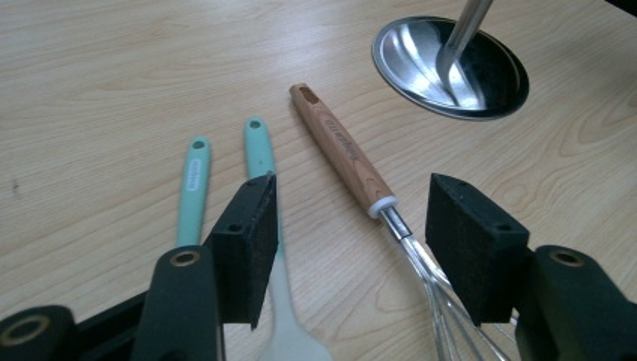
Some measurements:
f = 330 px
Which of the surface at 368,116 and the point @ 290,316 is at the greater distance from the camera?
the surface at 368,116

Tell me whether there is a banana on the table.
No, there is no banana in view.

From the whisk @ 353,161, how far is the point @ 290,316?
roughly 3.8 inches

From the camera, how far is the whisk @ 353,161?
roughly 8.0 inches

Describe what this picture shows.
Black gripper fingers are seen over a light wood-grain table with a whisk, two teal-handled utensils and a shiny round metal object with an upright rod.

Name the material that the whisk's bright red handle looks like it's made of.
The whisk's handle isn't bright red; it's brown and looks like wood.

